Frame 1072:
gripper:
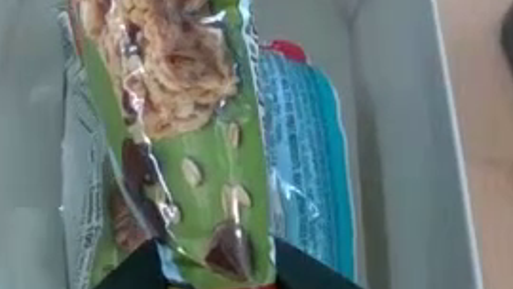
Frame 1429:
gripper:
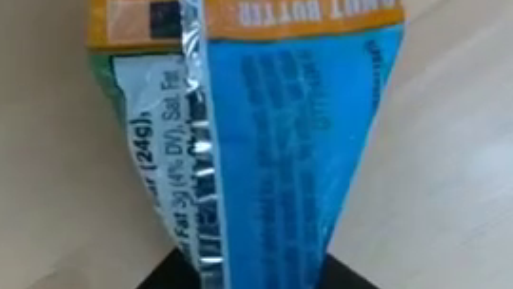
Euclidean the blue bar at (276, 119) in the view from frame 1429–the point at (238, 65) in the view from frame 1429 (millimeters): 8
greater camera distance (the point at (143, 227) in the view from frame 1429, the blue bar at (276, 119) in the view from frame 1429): point at (143, 227) in the view from frame 1429
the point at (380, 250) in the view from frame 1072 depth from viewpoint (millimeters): 186
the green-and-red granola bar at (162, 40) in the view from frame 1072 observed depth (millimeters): 93
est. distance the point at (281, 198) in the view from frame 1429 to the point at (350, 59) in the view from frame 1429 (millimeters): 19
